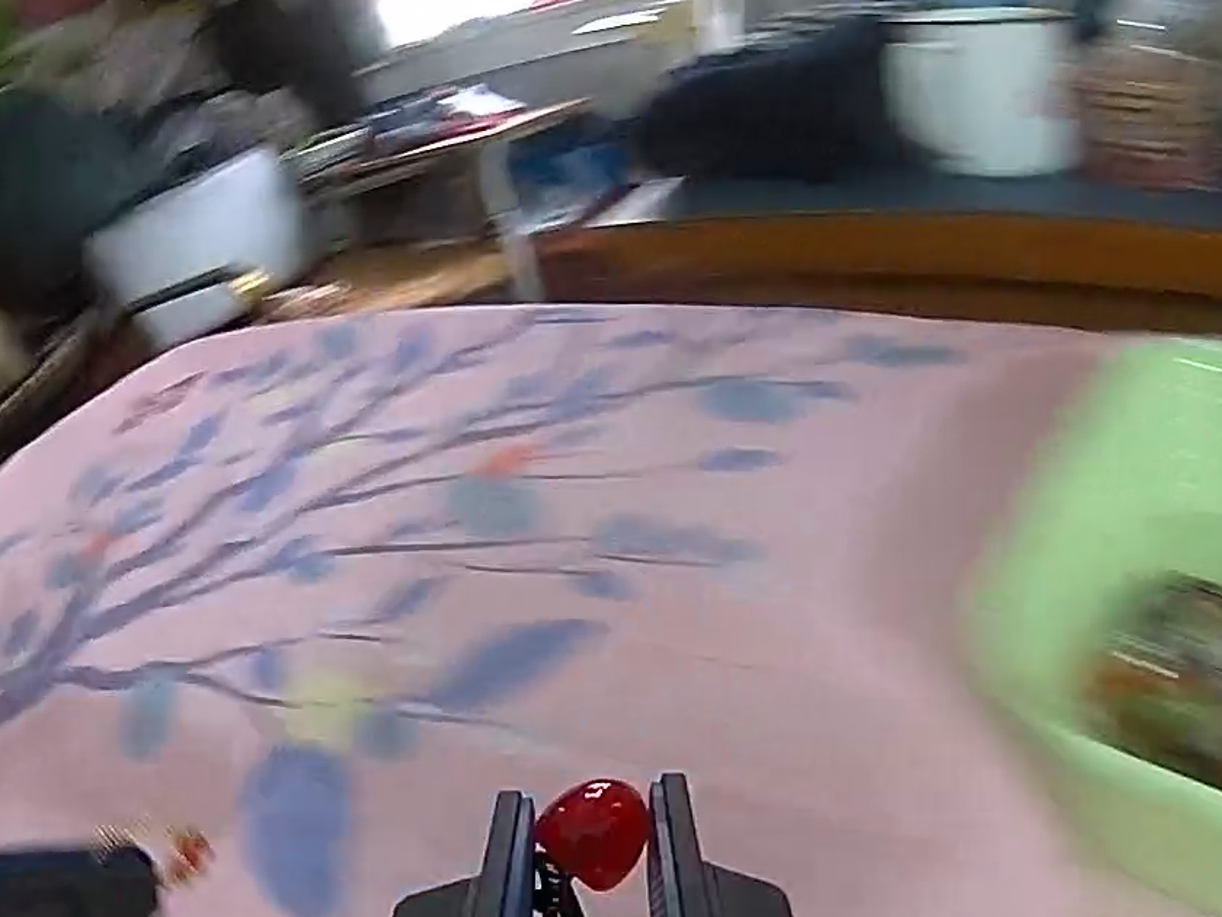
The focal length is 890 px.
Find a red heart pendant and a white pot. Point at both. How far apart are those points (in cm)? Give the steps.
Red heart pendant: pixel (594, 827), depth ~ 11.2 cm
White pot: pixel (973, 85), depth ~ 35.8 cm
Gap in the image plane ~ 33.7 cm
Depth gap = 35.8 - 11.2 = 24.6 cm
Total distance = sqrt(gap in the image plane**2 + depth gap**2) = sqrt(33.7**2 + 24.6**2) = 41.7 cm
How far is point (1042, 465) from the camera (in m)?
0.273
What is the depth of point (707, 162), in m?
0.480
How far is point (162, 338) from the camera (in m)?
1.507
